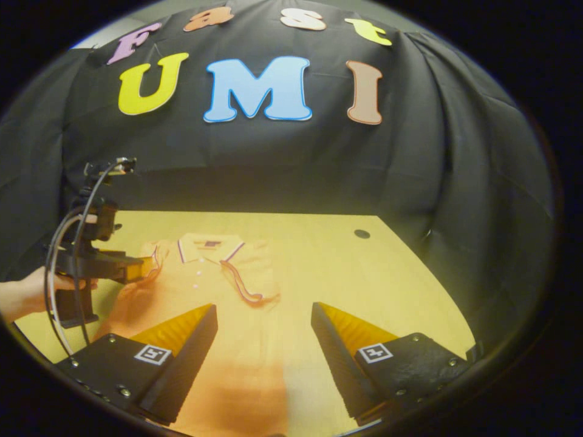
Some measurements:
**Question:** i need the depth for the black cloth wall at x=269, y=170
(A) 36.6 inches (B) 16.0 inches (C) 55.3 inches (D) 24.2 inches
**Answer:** (D) 24.2 inches

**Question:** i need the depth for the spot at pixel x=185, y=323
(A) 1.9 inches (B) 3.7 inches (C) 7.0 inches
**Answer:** (B) 3.7 inches

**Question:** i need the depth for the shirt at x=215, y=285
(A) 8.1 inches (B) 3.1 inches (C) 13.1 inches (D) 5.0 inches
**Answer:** (C) 13.1 inches

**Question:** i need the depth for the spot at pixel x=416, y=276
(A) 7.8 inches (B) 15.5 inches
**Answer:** (B) 15.5 inches

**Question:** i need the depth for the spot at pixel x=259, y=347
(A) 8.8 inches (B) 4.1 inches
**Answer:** (A) 8.8 inches

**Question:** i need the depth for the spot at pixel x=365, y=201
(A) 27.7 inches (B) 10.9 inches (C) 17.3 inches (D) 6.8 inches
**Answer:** (A) 27.7 inches

